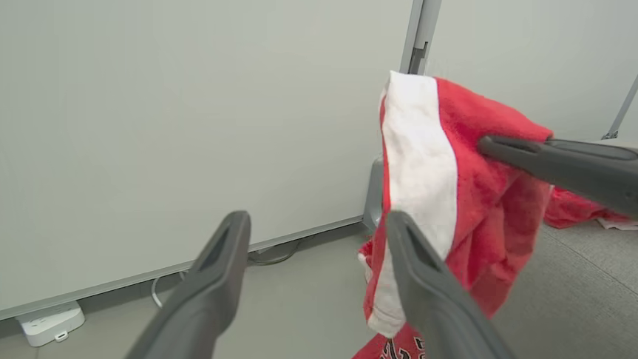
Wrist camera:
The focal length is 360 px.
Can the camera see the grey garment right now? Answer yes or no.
no
Any garment in view? Answer yes or no.
yes
